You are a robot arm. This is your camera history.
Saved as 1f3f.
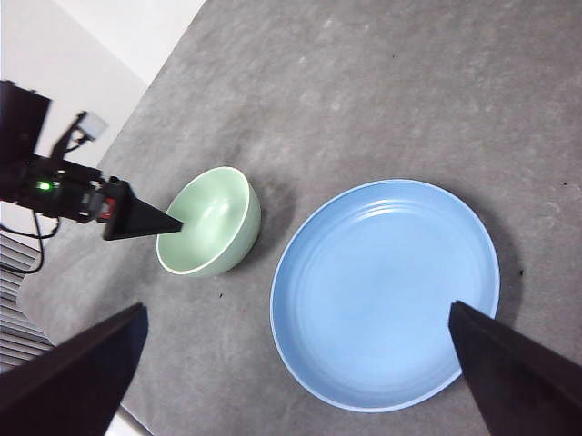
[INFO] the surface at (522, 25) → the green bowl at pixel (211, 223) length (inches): 16
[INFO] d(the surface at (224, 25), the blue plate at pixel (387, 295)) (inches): 27
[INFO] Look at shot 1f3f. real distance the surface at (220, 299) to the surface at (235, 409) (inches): 5
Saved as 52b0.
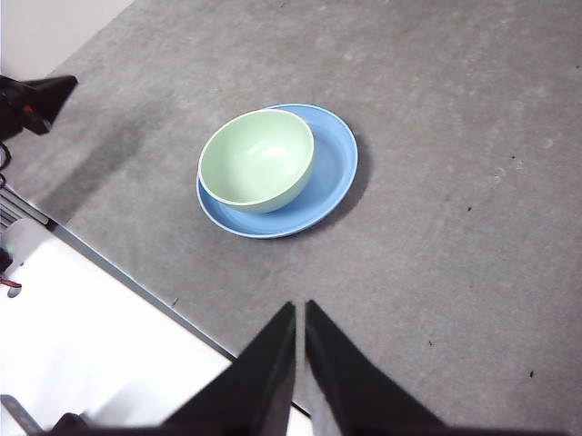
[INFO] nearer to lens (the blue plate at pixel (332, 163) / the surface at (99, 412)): surface at (99, 412)
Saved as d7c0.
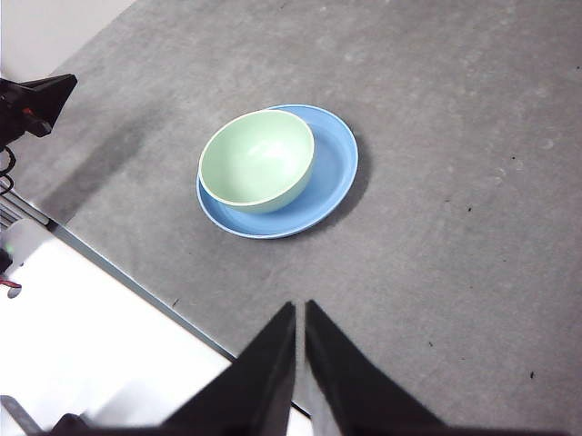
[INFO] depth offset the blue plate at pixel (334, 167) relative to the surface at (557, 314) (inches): 5
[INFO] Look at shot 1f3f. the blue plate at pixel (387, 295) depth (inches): 14
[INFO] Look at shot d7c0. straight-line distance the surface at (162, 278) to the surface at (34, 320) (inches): 6
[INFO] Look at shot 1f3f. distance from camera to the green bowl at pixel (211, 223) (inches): 21
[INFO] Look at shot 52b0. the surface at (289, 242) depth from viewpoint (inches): 18
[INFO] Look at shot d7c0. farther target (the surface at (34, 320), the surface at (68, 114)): surface at (68, 114)
